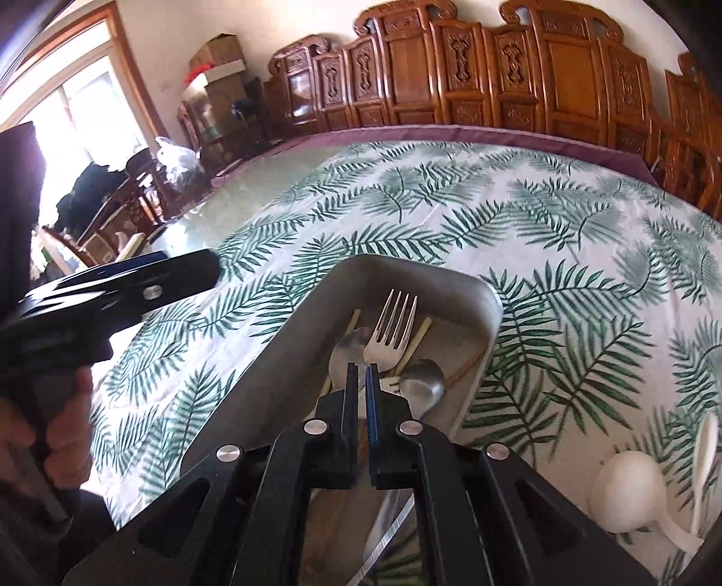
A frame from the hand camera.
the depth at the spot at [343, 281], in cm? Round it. 21
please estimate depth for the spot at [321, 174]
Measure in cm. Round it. 50
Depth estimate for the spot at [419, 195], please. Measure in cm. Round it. 35
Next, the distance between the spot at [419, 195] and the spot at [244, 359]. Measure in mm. 294
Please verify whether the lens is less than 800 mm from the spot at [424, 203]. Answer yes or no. Yes
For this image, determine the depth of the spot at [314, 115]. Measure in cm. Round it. 131
